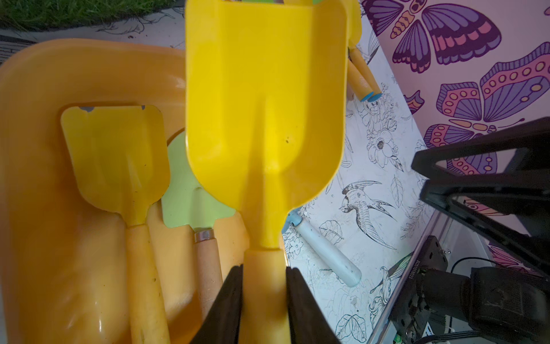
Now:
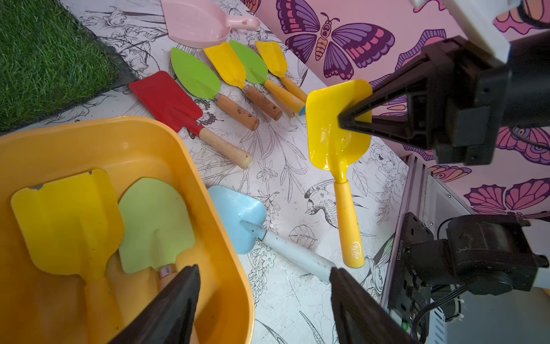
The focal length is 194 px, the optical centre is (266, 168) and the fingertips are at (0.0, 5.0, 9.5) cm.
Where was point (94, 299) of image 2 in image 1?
[135, 245]
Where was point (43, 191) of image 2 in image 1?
[94, 114]
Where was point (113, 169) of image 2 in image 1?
[165, 109]
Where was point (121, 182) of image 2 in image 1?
[172, 125]
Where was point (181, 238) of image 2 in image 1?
[221, 204]
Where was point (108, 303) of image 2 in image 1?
[148, 253]
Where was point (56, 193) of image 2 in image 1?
[106, 120]
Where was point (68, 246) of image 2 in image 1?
[113, 181]
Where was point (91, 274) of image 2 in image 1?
[132, 218]
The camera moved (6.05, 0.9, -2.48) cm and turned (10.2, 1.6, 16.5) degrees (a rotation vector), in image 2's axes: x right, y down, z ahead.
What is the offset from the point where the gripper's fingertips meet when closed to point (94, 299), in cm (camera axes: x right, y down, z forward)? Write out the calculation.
In image 1: (135, 245)
Lens distortion: small
Corrected for the turn = (135, 245) rotated by (-10.2, -1.6, -16.5) degrees = (148, 331)
Parallax in x = 148 − 94 = 54 px
Pixels from centre = 148 − 266 = -118 px
Depth = (focal length × move right − pixels from centre × move ahead) / parallax = (194 × 6.05 − (-118) × (-2.48)) / 54 = (1173.7 − 292.64) / 54 = 881.06 / 54 = 16.3 cm
Right of the camera ≈ -14.5 cm
Down from the camera ≈ 10.4 cm
From the fingertips = (right, down, depth) − fingertips = (-14.5, 10.4, 16.3) − (0.0, 5.0, 9.5) = (-14.5, 5.4, 6.8) cm
Between the fingers? no
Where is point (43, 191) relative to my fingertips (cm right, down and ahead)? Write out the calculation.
In image 1: (94, 114)
Lens distortion: small
Corrected for the turn = (94, 114) rotated by (-10.2, -1.6, -16.5) degrees = (83, 200)
Parallax in x = 83 − 43 = 40 px
Pixels from centre = 83 − 266 = -183 px
Depth = (focal length × move right − pixels from centre × move ahead) / parallax = (194 × 6.05 − (-183) × (-2.48)) / 40 = (1173.7 − 453.84) / 40 = 719.86 / 40 = 18.0 cm
Right of the camera = (x − centre x) × depth / focal length = (43 − 266) × 18.0 / 194 = -20.7 cm
Down from the camera = (y − centre y) × depth / focal length = (191 − 168) × 18.0 / 194 = 2.1 cm
From the fingertips = (right, down, depth) − fingertips = (-20.7, 2.1, 18.0) − (0.0, 5.0, 9.5) = (-20.7, -2.9, 8.5) cm
Between the fingers? no
